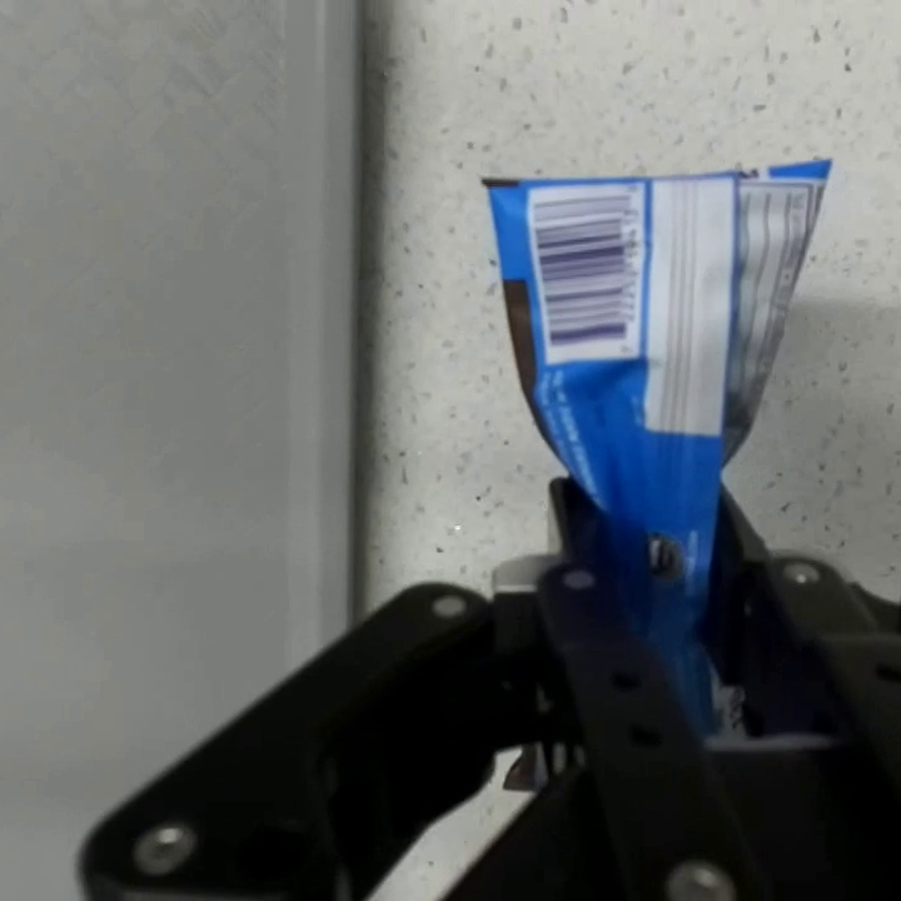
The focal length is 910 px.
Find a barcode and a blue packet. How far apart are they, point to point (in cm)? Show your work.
Barcode: at (583, 214), depth ≈ 13.9 cm
Blue packet: at (650, 264), depth ≈ 13.7 cm
Gap in the image plane ≈ 1.3 cm
Depth gap = 13.9 - 13.7 = 0.2 cm
Total distance = √(gap in the image plane² + depth gap²) = √(1.3² + 0.2²) = 1.3 cm
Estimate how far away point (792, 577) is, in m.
0.124
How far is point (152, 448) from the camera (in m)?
0.269
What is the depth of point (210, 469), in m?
0.272
